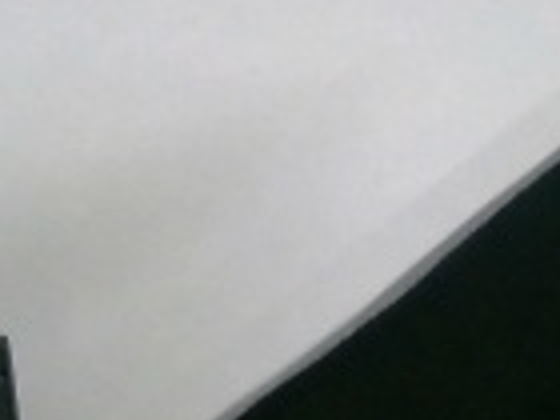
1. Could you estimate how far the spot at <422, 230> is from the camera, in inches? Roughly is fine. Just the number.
6
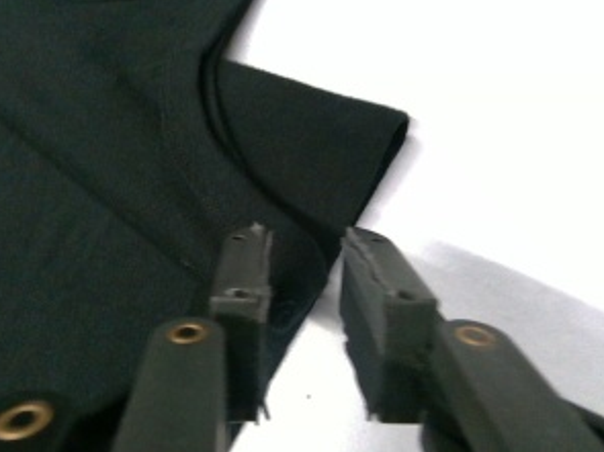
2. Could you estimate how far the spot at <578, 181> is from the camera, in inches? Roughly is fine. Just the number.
5
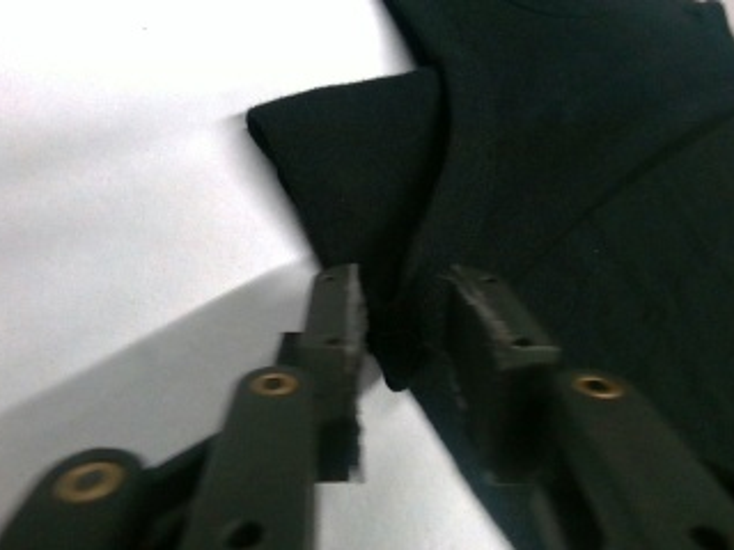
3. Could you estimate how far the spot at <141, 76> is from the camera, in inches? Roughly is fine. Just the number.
4
